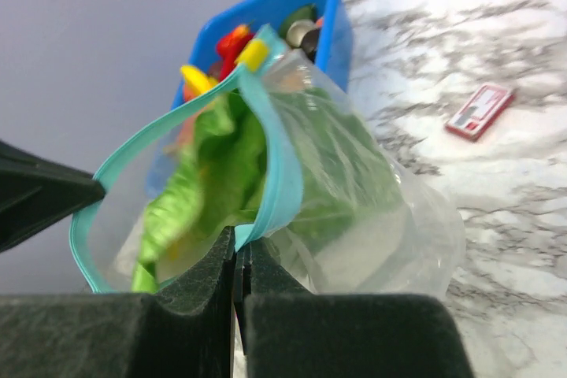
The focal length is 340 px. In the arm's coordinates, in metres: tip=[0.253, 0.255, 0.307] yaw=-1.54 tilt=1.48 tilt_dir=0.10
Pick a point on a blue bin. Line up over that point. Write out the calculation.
Blue bin: pixel (334, 62)
Spot straight below the gripper: (413, 335)
Offset right in the image ≈ 0.004 m
Offset up in the image ≈ 0.331 m
Image right, in the arm's axes = (cos(yaw), sin(yaw)) = (cos(-1.54), sin(-1.54)) = (0.031, -1.000)
Image up, in the arm's axes = (-sin(yaw), cos(yaw)) = (1.000, 0.031)
Move = offset right × image right + offset up × image up = 0.004 × (0.031, -1.000) + 0.331 × (1.000, 0.031) = (0.331, 0.006) m
Target = tip + move = (0.253, 0.255) + (0.331, 0.006) = (0.584, 0.261) m
Length of the move = √(0.331² + 0.006²) = 0.331 m
Already lined up (within 0.02 m)? 0.331 ≥ 0.02, so no
